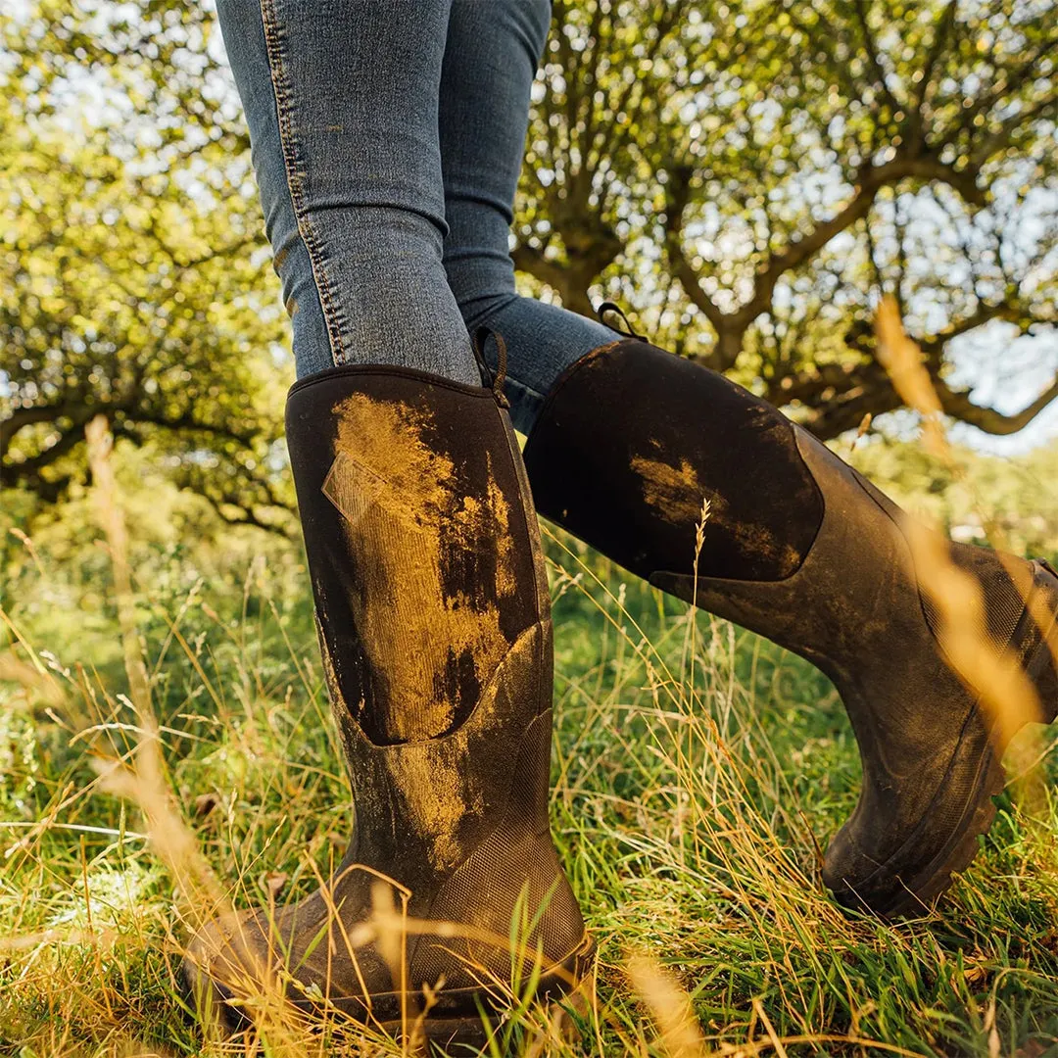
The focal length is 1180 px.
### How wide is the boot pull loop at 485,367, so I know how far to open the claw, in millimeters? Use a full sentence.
The width across the boot pull loop at 485,367 works out to 18 mm.

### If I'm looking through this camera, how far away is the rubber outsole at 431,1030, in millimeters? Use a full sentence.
The distance from the camera to the rubber outsole at 431,1030 is 682 mm.

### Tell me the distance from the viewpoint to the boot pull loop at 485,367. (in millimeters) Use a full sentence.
The estimated depth of the boot pull loop at 485,367 from the camera is 755 mm.

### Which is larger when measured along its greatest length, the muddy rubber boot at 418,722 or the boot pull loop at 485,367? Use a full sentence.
By real-world size, the winner out of the muddy rubber boot at 418,722 and the boot pull loop at 485,367 is the muddy rubber boot.

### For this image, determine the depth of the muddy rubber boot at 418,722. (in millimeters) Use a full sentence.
The depth at the muddy rubber boot at 418,722 is 695 mm.

